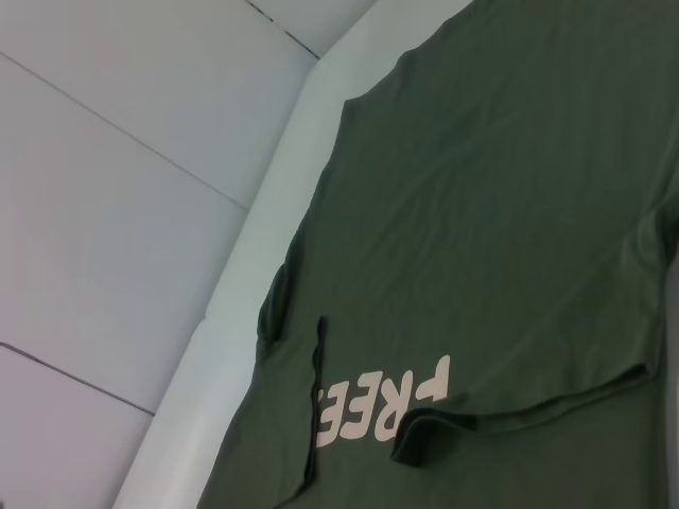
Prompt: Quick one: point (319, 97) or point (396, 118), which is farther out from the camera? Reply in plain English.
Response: The more distant is point (319, 97).

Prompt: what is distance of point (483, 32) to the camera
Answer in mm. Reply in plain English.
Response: I'd say 667mm.

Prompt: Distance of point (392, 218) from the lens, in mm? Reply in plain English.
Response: That's 610mm.

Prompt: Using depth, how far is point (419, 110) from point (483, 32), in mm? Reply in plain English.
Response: Approximately 100mm.

